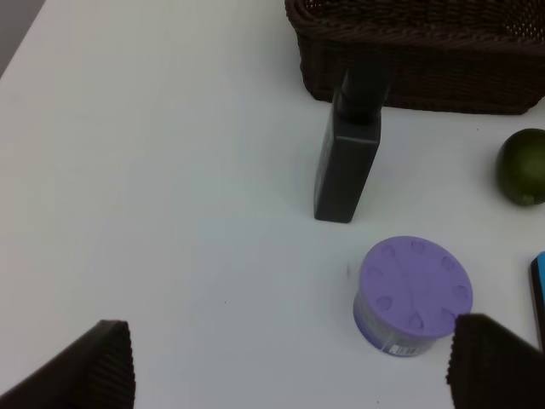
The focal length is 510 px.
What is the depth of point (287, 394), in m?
0.35
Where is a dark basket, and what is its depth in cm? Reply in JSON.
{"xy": [426, 60], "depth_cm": 46.2}
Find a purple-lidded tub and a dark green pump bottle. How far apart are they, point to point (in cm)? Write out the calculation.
Purple-lidded tub: pixel (413, 294), depth ≈ 34.7 cm
Dark green pump bottle: pixel (348, 163), depth ≈ 37.4 cm
Difference across the image ≈ 9.8 cm
Depth difference = 37.4 − 34.7 = 2.7 cm
Total distance = √(difference across the image² + depth difference²) = √(9.8² + 2.7²) = 10.2 cm
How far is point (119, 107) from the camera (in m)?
0.51
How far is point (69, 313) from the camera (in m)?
0.38
